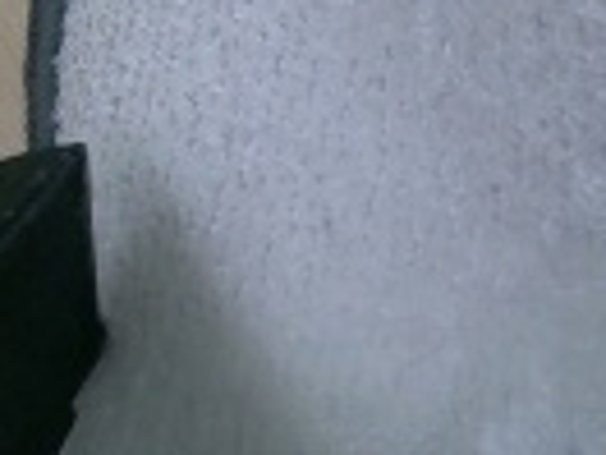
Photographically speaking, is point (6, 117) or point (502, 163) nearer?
point (502, 163)

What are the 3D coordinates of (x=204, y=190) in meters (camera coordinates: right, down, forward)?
(-0.010, -0.004, 0.101)

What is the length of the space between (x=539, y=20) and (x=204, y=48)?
0.117 ft

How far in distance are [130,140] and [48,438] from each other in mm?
32

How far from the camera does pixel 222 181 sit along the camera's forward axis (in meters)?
0.100

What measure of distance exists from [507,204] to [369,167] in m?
0.014

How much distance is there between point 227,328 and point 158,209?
0.048 ft

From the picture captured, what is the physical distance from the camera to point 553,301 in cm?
8.9

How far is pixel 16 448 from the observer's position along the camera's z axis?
0.081 m

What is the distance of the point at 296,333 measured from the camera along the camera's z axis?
93 mm

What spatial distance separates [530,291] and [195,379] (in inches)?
1.25

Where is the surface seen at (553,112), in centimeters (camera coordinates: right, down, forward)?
(2.4, -1.1, 9.5)

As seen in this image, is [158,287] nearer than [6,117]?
Yes

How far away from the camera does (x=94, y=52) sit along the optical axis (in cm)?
11.2

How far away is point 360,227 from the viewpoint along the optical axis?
95mm

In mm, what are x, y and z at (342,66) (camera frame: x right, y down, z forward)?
(4, -17, 102)

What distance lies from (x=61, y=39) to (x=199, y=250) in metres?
0.034

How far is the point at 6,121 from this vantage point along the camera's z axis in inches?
5.06

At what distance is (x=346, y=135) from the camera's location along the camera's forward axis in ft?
0.324

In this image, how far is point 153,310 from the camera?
0.098m
